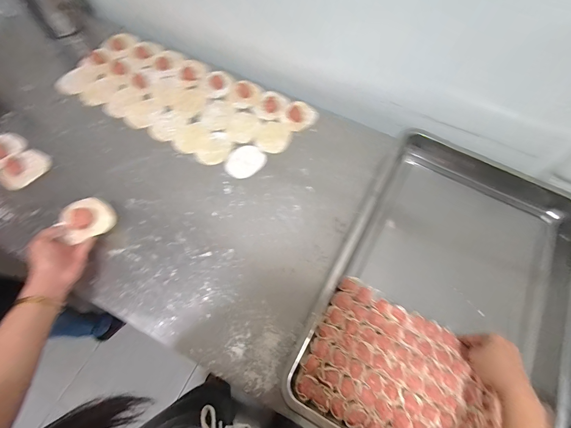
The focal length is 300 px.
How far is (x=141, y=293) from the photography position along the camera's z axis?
1.729ft

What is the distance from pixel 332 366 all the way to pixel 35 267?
46.8 cm

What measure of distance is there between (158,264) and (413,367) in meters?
0.47

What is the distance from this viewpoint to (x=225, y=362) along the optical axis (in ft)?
1.59

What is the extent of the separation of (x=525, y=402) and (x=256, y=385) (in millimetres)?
354

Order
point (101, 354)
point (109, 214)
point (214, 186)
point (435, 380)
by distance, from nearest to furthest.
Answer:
1. point (435, 380)
2. point (109, 214)
3. point (214, 186)
4. point (101, 354)

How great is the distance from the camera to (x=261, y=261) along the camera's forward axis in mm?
558

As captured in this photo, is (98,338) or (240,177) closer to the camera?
(240,177)

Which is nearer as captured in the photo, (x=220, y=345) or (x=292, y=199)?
(x=220, y=345)

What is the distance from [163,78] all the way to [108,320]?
2.949ft

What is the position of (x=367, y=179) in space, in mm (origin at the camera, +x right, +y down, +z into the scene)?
(177, -75, 639)

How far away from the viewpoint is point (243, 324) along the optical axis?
51.0cm

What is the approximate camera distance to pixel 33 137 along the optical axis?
64.6 cm

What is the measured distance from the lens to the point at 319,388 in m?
0.45

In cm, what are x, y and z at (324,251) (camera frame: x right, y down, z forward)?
(7.6, 7.3, 57.9)

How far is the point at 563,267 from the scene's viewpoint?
1.775 ft

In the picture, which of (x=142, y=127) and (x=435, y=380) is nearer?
(x=435, y=380)

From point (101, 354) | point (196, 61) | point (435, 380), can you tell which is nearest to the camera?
point (435, 380)

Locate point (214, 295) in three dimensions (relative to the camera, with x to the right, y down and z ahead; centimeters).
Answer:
(-12.8, 14.6, 53.0)

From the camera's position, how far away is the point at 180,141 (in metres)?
0.66

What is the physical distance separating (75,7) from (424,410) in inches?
46.37

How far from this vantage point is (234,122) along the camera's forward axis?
2.259ft

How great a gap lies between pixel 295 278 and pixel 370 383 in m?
0.20
